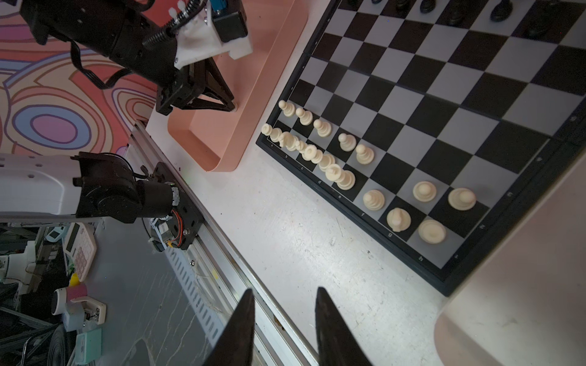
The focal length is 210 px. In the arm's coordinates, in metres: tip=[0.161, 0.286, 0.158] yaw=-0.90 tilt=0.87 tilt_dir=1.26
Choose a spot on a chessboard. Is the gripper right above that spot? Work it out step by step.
Chessboard: at (444, 95)
Spot straight below the gripper: (357, 259)
Gap right in the picture ≈ 0.089 m
Gap up in the picture ≈ 0.133 m
Picture right, in the arm's axes = (cos(yaw), sin(yaw)) = (cos(-0.90), sin(-0.90)) = (0.622, -0.783)
Picture up, in the arm's axes = (-sin(yaw), cos(yaw)) = (0.783, 0.622)
Move = gap right · picture right + gap up · picture up = 0.089 · (0.622, -0.783) + 0.133 · (0.783, 0.622) = (0.159, 0.013) m
Target = tip + move = (0.161, 0.286) + (0.159, 0.013) = (0.320, 0.299) m
Length of the move = √(0.159² + 0.013²) = 0.160 m
Lined up (within 0.02 m)? 0.160 ≥ 0.02, so no
